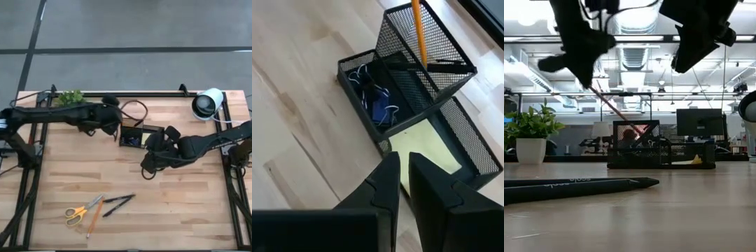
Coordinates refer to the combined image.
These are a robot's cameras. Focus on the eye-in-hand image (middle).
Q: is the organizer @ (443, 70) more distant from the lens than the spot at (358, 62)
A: no
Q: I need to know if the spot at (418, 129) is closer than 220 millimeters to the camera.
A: no
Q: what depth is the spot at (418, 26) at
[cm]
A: The depth is 23.1 centimeters.
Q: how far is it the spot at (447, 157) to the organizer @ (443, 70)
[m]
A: Around 0.115 meters.
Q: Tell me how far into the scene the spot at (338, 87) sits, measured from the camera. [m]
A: Approximately 0.301 meters.
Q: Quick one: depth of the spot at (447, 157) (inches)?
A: Roughly 11.6 inches.
